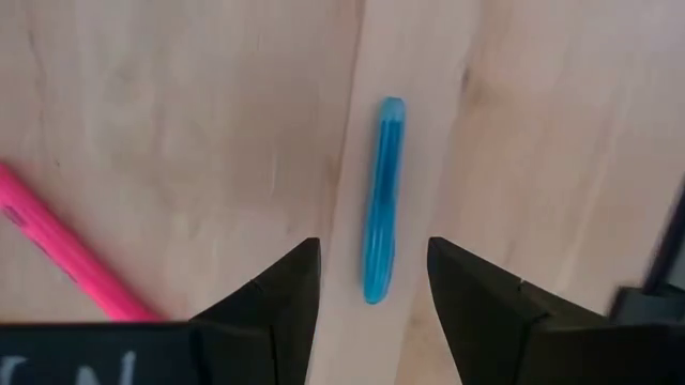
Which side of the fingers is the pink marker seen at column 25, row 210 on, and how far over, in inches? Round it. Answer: Looks like 5 in left.
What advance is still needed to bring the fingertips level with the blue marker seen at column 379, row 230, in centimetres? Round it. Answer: It's 4 cm.
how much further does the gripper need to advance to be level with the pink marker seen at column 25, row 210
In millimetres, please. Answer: Looks like 9 mm.
